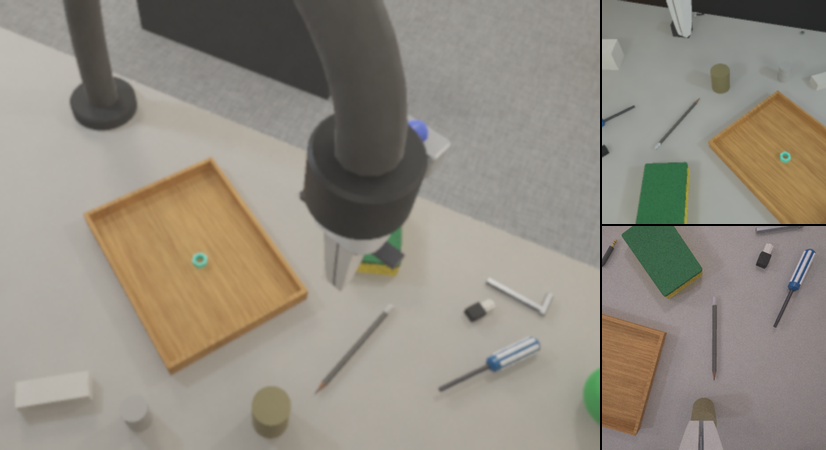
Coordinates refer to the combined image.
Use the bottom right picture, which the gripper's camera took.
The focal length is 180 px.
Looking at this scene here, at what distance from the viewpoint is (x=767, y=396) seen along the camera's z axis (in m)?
0.32

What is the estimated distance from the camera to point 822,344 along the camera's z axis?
1.033 ft

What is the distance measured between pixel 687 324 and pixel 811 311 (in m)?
0.21

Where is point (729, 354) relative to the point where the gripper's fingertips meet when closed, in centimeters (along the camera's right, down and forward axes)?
(3.5, -2.9, 19.3)

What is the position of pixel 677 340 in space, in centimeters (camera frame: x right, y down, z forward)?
(-6.3, 0.4, 30.1)

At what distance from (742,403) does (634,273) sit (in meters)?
0.29

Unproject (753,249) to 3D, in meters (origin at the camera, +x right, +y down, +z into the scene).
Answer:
(0.064, -0.145, 0.297)

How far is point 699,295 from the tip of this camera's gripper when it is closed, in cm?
22.4

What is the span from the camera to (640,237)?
25.7 cm

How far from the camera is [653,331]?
0.28 metres

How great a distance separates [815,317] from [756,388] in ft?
0.51

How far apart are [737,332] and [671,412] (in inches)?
7.17

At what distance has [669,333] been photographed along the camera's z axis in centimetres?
29.9

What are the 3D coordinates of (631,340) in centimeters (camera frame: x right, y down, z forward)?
(-14.0, 0.4, 29.4)

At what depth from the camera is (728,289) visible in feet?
0.98

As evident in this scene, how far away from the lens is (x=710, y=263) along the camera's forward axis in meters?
0.29

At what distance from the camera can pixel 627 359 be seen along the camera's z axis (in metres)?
0.30

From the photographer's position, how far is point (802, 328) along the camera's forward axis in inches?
12.24

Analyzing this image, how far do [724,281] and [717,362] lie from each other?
5.42 inches

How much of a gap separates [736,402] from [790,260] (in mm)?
257
